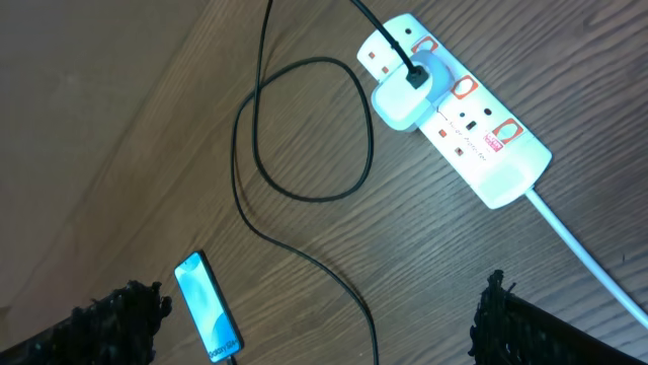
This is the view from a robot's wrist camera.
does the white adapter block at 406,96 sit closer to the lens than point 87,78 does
Yes.
